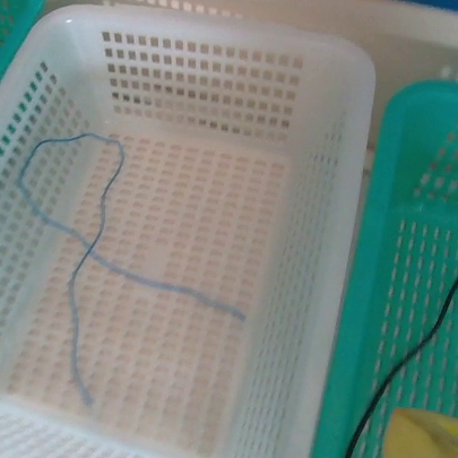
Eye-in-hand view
Prompt: If arms enter from the left and right edges of the photo and the nearer arm always does the grasp, should the left arm take the teal basket at pixel (456, 163)?
1: yes
2: no
Response: 2: no

Prompt: Would the teal basket at pixel (456, 163) sit on the left once the photo is rotated through 180 degrees?
1: yes
2: no
Response: 1: yes

